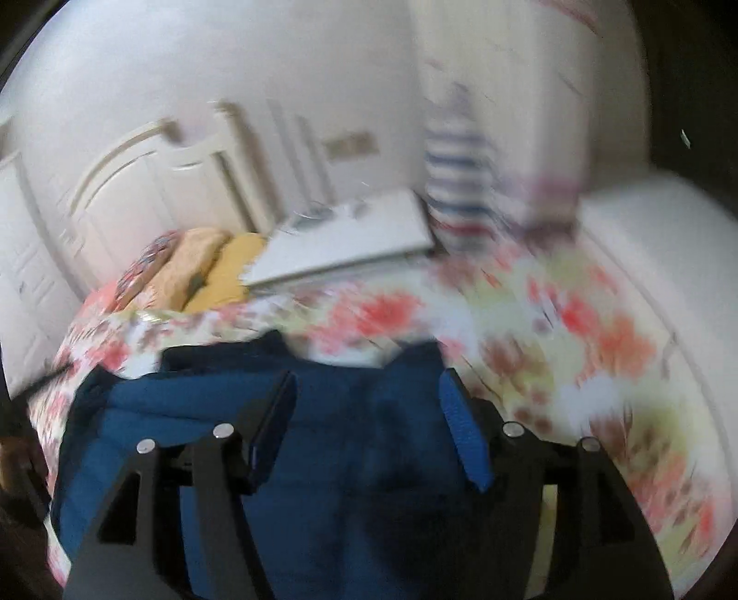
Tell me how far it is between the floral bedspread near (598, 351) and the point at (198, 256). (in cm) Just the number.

109.9

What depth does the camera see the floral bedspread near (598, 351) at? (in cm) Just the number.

20.2

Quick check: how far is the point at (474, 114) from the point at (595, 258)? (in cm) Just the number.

45.8

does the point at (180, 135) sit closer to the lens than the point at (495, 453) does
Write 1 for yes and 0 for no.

0

